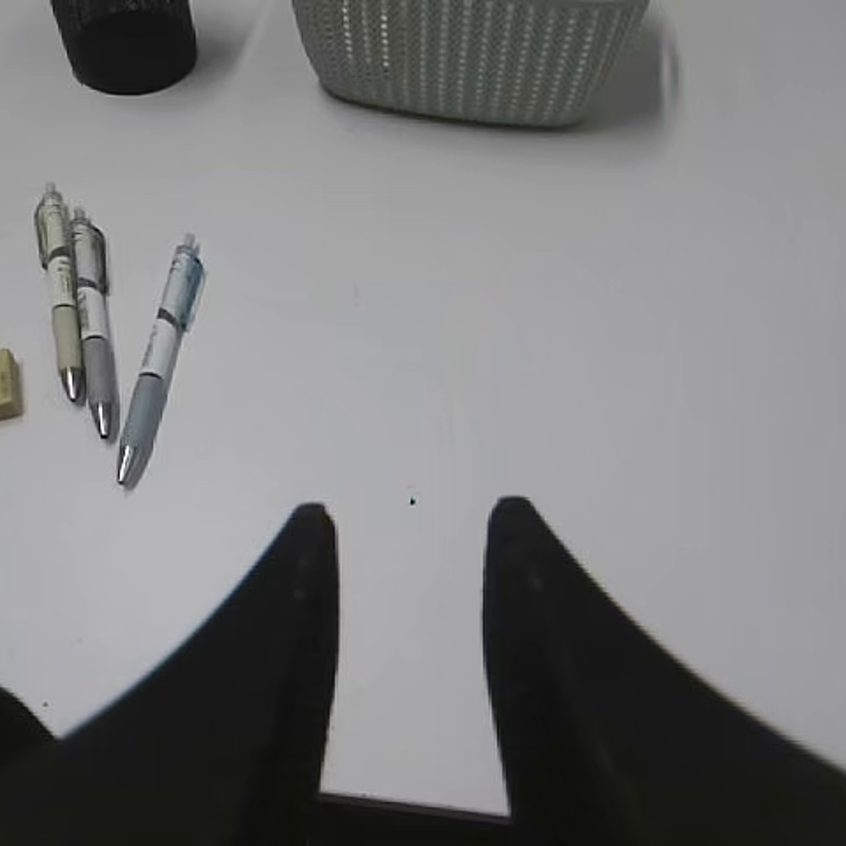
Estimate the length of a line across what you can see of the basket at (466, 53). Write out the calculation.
Physical size ≈ 16.8 cm
Opposite edges: (311, 65), (614, 65)
Apparent size = 614 - 311 = 303 px
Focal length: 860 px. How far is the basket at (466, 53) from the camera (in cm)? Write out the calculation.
Distance from the camera = focal length · physical size / apparent size = 860 · 16.8 / 303 = 47.7 cm
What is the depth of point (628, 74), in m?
0.529
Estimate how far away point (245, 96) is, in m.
0.507
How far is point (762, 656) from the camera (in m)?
0.327
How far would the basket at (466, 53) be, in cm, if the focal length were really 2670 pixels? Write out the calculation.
Distance from the camera = focal length · physical size / apparent size = 2670 · 16.8 / 303 = 148.0 cm
